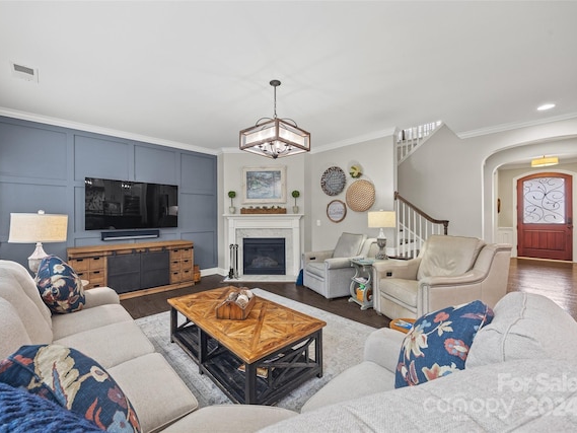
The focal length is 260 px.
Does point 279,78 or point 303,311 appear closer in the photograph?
point 279,78

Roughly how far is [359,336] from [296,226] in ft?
8.86

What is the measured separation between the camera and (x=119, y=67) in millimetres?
2253

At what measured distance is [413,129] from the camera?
183 inches

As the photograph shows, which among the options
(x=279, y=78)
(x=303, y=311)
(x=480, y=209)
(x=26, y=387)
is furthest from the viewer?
(x=480, y=209)

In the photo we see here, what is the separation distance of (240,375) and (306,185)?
388cm

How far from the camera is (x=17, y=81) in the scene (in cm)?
245

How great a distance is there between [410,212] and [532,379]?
4638mm

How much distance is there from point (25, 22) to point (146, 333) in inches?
104

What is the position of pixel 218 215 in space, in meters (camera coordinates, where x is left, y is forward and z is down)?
(1.43, 5.21, -0.02)

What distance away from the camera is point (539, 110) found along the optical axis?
3.45 m

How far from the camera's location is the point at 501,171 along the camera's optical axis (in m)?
7.18

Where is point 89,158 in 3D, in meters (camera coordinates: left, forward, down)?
(2.97, 3.74, -0.86)

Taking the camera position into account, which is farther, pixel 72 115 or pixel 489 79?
pixel 72 115

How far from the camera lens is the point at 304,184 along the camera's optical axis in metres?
5.10

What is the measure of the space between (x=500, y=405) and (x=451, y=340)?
1.62 feet

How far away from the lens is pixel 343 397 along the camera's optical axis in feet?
3.54

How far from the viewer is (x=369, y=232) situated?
455cm

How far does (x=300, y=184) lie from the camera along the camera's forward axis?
508 centimetres

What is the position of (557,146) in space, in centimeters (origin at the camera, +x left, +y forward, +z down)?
(-427, 433, -111)

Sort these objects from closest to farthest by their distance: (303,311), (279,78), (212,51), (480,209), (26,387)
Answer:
(26,387) < (212,51) < (279,78) < (303,311) < (480,209)

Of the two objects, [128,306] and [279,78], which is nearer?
[279,78]

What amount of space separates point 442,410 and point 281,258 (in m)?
4.67
